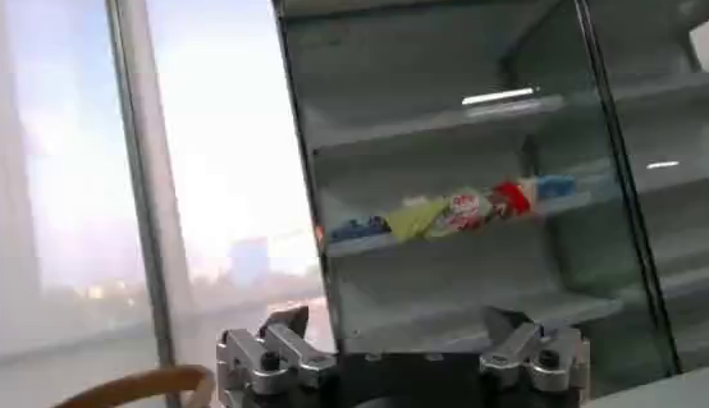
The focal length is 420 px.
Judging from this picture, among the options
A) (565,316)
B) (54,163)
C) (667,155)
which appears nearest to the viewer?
(565,316)

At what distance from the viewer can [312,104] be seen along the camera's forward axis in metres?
1.700

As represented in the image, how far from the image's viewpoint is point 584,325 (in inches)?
61.80

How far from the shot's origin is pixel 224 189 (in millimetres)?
1843

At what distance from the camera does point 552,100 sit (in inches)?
55.50

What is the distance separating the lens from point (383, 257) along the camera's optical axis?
64.22 inches

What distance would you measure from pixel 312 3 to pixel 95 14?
1.069 m

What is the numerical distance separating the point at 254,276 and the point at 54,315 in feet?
2.671

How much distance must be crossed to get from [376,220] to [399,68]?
0.733 meters

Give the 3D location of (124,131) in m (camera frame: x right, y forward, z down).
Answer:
(-0.979, 1.837, -0.311)

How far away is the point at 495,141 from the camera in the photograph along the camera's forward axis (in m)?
1.695

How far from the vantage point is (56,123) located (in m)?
1.842

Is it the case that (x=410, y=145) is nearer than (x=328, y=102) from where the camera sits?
Yes

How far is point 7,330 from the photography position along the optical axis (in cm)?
173.3

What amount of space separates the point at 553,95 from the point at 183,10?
1621mm

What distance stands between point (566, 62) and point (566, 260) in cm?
74.6

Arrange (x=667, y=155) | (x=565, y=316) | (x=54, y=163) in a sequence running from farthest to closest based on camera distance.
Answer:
(x=54, y=163), (x=667, y=155), (x=565, y=316)

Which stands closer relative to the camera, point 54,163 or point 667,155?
point 667,155

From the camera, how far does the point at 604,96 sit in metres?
1.275

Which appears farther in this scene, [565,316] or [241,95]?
[241,95]

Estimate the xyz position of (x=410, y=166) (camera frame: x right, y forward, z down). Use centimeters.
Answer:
(22.4, 169.4, -14.9)

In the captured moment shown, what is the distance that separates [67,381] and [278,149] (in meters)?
1.274

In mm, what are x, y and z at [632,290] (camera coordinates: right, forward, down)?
(885, 1294, 276)
